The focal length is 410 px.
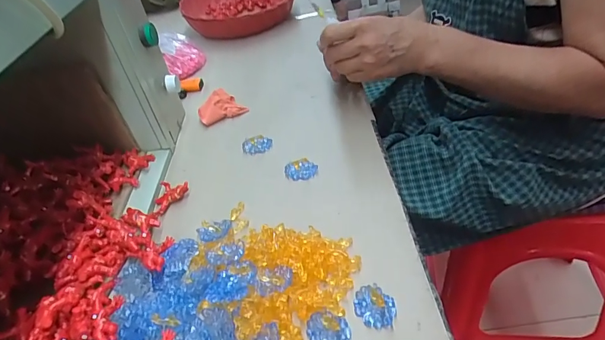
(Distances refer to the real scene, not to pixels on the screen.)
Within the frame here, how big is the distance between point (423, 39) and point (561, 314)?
876 millimetres

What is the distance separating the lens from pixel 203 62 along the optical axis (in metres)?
0.750

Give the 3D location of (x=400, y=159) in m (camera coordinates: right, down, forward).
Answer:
(0.144, -0.015, 0.610)

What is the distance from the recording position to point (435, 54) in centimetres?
49.3

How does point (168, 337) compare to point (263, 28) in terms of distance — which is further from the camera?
point (263, 28)

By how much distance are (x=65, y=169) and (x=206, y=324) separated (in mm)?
256

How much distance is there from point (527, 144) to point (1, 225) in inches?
25.13

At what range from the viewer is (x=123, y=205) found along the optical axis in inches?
19.21

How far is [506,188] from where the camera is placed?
56.4cm

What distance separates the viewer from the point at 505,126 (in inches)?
23.26

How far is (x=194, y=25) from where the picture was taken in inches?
33.23

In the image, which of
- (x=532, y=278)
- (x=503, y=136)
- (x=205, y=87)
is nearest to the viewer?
(x=503, y=136)

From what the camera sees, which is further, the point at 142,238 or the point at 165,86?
the point at 165,86

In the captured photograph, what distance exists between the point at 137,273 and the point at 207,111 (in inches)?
11.01

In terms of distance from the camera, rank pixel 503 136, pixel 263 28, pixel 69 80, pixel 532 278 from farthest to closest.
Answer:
pixel 532 278
pixel 263 28
pixel 503 136
pixel 69 80

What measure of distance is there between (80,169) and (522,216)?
1.936 ft

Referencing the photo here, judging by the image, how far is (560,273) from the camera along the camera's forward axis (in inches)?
40.17

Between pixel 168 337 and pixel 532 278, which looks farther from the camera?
pixel 532 278

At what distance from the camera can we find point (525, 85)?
47.9 cm

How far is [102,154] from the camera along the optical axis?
49.9cm

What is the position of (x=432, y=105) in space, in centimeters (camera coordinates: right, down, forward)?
(22.6, -11.3, 72.0)

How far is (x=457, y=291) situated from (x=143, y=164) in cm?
62.4

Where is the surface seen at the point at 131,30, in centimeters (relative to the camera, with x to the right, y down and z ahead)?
(-20.3, -16.6, 49.0)
